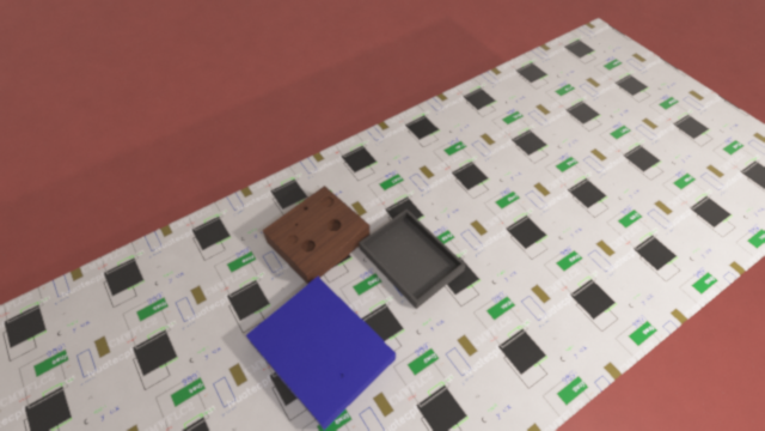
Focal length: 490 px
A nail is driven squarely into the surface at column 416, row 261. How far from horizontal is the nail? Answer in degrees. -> 90
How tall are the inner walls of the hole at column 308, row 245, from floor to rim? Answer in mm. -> 10
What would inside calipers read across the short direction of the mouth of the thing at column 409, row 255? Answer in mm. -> 100
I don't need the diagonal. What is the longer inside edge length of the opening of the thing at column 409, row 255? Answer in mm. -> 137
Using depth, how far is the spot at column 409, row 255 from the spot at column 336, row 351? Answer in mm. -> 211
